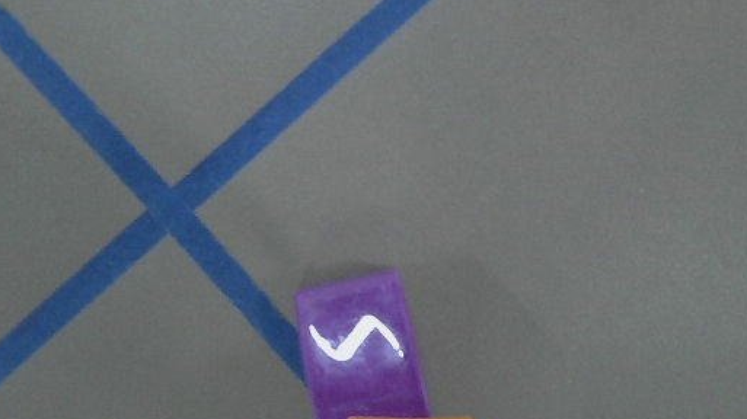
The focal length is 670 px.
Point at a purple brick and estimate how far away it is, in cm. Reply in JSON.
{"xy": [353, 323], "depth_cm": 18.1}
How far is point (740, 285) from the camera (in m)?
0.21
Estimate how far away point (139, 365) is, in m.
0.21
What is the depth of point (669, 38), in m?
0.21
